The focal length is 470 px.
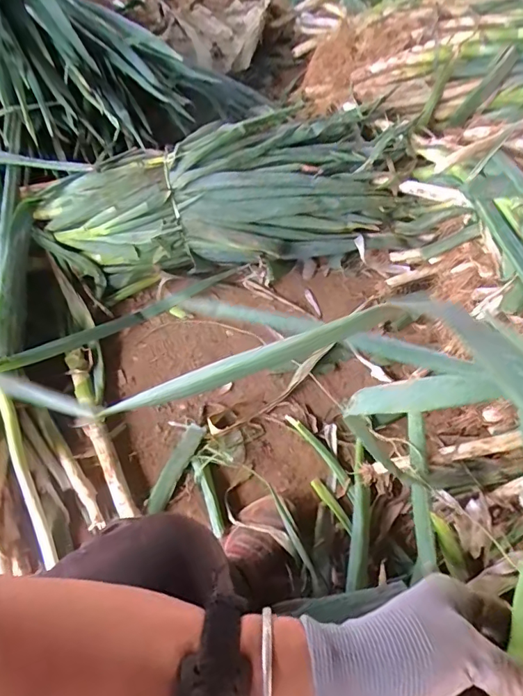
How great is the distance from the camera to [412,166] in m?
0.99

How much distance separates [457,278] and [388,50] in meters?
0.67

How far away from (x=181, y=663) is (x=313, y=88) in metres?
1.33

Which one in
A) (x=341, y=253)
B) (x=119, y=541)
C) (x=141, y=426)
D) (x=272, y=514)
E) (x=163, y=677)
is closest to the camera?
(x=163, y=677)

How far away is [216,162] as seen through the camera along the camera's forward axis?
90.4 cm

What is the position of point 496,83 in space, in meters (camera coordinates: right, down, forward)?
(0.547, -0.617, 1.103)

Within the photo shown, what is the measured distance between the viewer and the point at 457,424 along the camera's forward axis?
792mm

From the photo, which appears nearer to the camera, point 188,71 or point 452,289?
point 452,289

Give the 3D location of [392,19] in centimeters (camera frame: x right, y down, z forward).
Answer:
(32.5, -81.6, 117.4)

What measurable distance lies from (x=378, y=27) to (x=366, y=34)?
34 mm

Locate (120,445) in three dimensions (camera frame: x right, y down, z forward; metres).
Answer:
(-0.231, 0.160, 0.776)

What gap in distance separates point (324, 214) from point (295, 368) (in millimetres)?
304

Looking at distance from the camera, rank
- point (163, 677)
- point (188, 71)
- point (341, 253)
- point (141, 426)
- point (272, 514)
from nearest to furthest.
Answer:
1. point (163, 677)
2. point (272, 514)
3. point (141, 426)
4. point (341, 253)
5. point (188, 71)

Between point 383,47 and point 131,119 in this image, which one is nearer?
point 131,119

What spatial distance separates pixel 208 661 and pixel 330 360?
68.0 cm

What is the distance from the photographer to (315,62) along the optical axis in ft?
4.20

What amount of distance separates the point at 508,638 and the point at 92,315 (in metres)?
0.81

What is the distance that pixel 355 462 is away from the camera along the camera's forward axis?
793 mm

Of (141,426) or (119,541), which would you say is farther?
(141,426)

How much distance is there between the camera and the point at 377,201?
0.93 meters

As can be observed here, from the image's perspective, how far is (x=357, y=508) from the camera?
0.72m

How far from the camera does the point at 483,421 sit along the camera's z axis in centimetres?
77.2

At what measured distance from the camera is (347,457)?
805 millimetres
